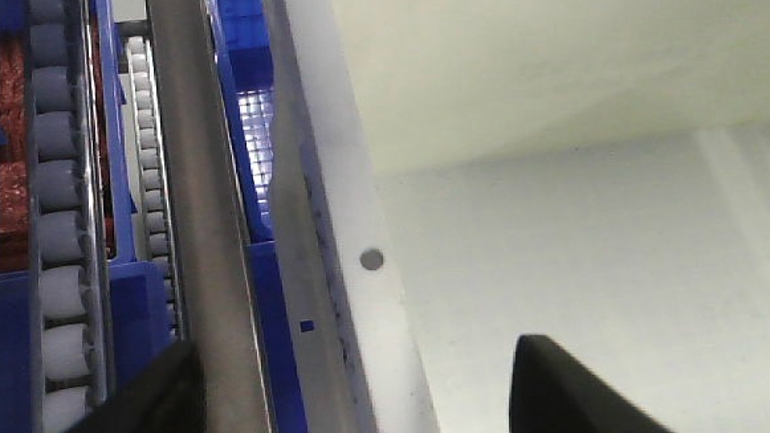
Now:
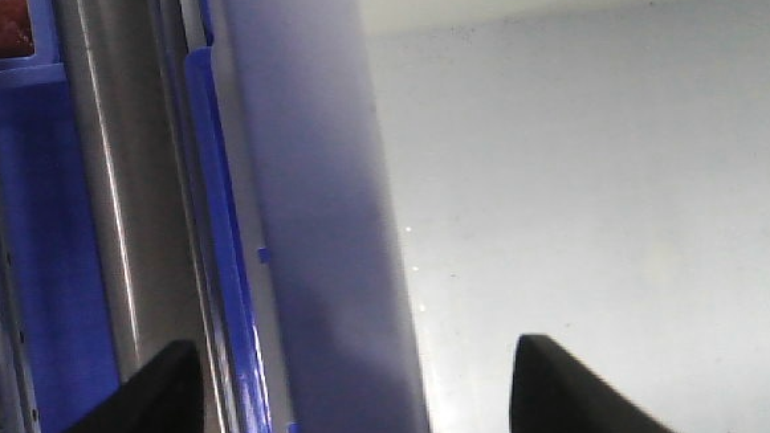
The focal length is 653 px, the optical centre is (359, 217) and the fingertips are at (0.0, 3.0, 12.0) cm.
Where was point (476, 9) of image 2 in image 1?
[445, 152]
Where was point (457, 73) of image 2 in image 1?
[439, 199]
